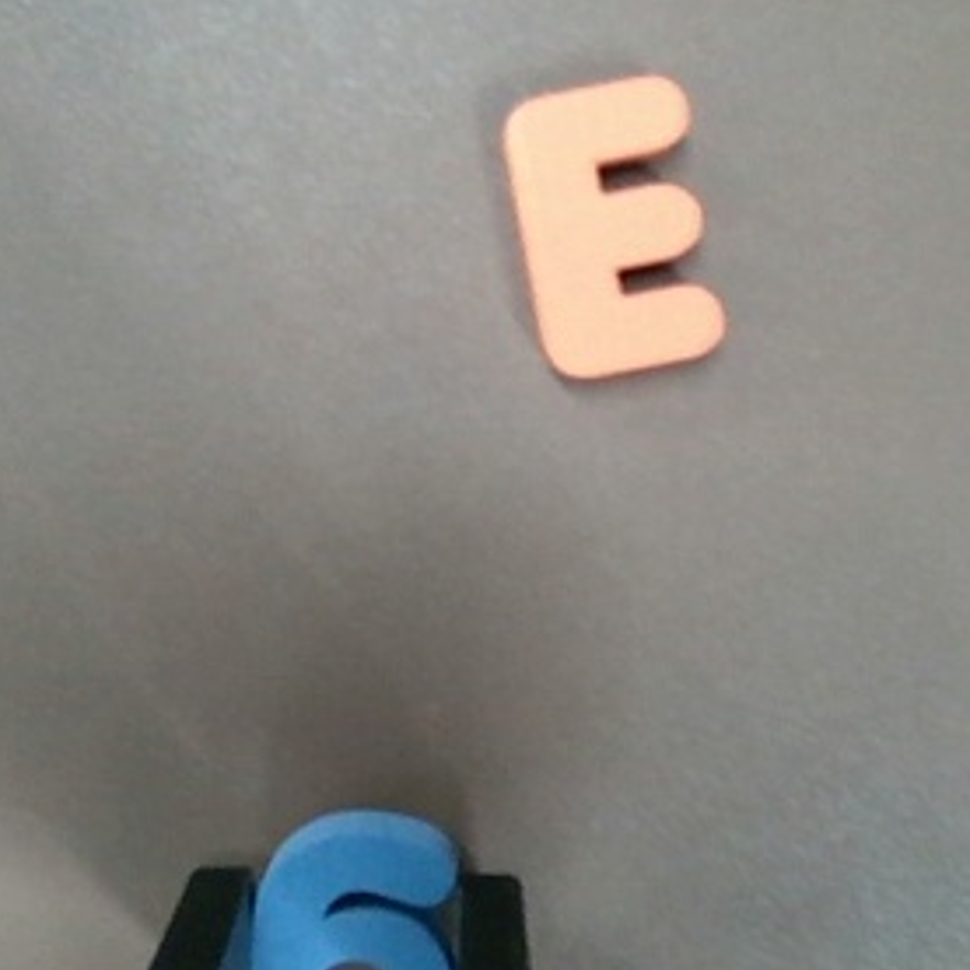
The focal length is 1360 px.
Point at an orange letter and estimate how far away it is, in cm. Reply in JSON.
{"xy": [586, 236], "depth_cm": 15.2}
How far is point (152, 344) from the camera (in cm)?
16.1
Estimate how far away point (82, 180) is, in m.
0.16
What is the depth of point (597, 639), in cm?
16.4
